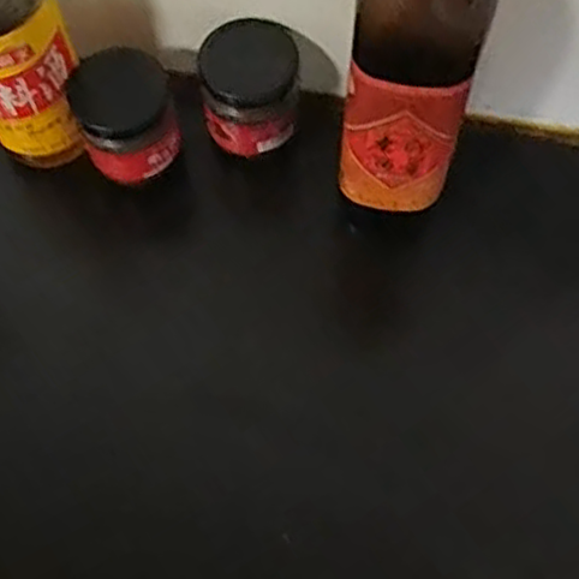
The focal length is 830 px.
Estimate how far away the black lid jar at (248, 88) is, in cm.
51.6
